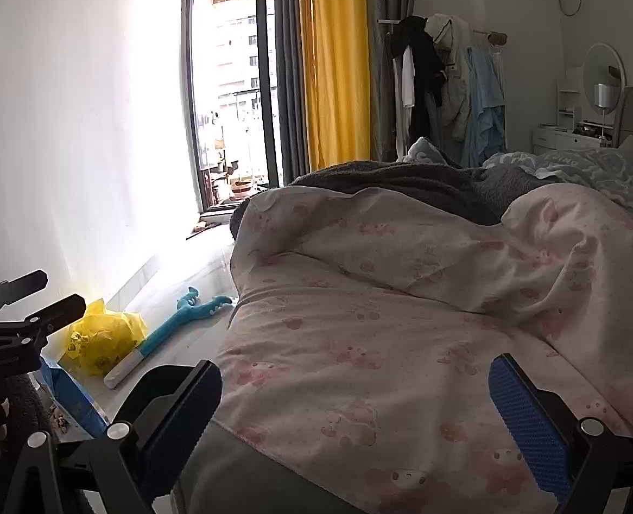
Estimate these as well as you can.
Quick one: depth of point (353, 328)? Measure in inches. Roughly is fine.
16 inches
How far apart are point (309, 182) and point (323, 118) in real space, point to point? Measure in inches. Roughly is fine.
64 inches
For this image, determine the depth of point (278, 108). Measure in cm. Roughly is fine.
202 centimeters
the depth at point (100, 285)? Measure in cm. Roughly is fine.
127 centimeters
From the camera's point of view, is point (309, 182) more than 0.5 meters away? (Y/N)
Y
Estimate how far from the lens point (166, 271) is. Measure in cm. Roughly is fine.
180 centimeters
